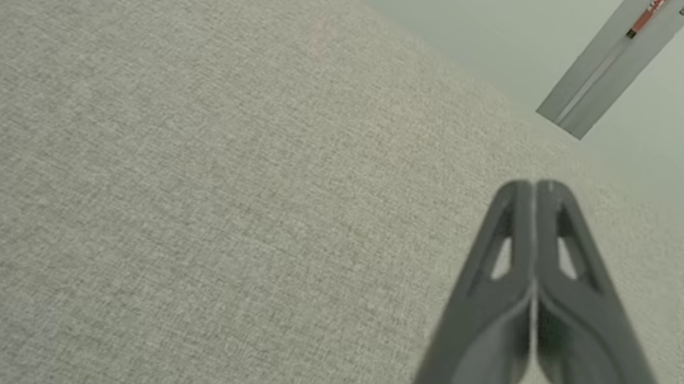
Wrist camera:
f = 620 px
Operator: Roughly how far is pixel [5, 344] from pixel [602, 314] in the actual scene?
Robot: 7.4 in
Operator: Any idea how far pixel [243, 9] is from pixel [50, 358]?
Robot: 9.3 in
Operator: Where along the depth axis is pixel [50, 358], counting from the camera?
Robot: 8.2 in
Operator: Measure how far pixel [258, 213] and pixel [269, 368] are from each other.
Robot: 2.7 in
